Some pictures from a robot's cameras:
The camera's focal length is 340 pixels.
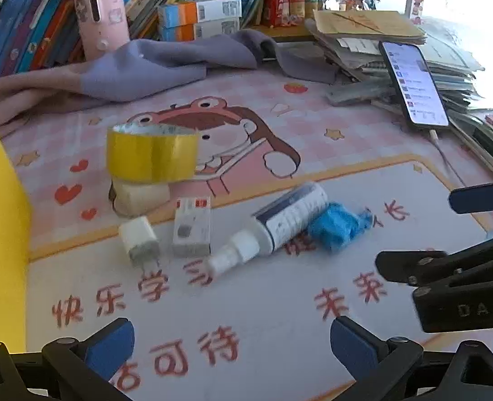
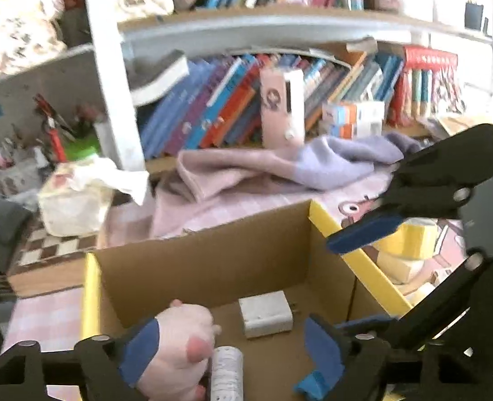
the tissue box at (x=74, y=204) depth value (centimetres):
41.6
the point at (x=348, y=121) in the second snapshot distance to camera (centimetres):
68.6
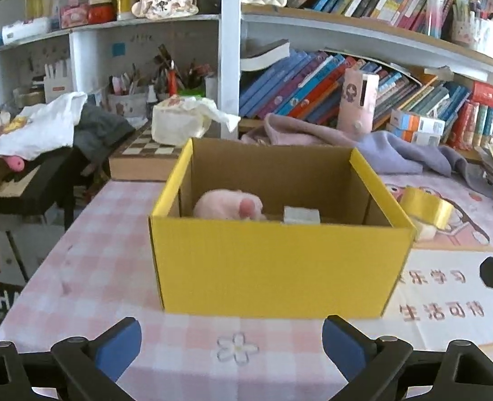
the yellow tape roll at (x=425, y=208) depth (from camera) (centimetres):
46.8
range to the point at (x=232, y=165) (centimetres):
47.2
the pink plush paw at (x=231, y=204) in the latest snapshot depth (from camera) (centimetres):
38.6
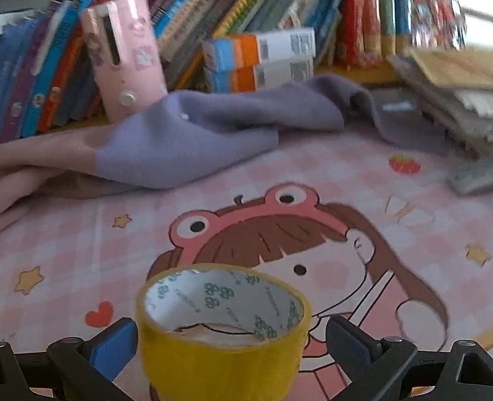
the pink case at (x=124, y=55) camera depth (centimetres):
34.2
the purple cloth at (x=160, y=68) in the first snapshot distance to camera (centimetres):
47.8
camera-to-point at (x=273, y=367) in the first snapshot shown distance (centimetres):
20.4
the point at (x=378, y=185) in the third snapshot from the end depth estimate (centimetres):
61.4
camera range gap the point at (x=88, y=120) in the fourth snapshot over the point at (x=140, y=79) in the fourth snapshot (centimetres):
7.9
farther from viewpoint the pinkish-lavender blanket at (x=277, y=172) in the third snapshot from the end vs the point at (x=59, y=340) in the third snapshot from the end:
pinkish-lavender blanket at (x=277, y=172) in the third snapshot from the end
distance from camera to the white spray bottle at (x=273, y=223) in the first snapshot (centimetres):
25.5
